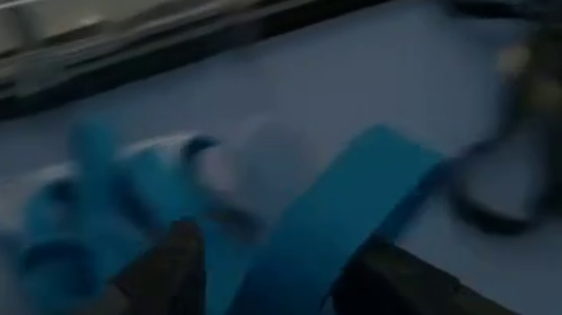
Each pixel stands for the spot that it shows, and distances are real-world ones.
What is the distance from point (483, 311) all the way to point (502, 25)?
0.30 metres

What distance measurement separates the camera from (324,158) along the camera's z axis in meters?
0.27

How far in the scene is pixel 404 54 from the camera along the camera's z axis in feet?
1.02

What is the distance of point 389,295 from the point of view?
0.08 meters

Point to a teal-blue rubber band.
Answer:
[321,238]

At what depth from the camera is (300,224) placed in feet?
0.30

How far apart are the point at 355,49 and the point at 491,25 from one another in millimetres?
87

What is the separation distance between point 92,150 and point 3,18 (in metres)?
1.61

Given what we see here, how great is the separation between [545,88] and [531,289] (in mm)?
110

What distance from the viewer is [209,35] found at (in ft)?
0.97

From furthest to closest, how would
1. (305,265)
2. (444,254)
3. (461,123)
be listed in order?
(461,123) → (444,254) → (305,265)

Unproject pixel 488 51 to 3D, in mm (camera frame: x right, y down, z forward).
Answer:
(121, -63, 316)

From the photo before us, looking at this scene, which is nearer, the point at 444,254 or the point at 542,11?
the point at 444,254

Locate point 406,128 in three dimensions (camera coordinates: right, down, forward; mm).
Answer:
(65, -15, 281)

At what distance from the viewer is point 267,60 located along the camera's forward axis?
30.4 cm

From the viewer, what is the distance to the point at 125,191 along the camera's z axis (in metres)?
0.21

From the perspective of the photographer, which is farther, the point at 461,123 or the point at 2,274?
the point at 461,123

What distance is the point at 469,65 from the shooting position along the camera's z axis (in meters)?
0.31
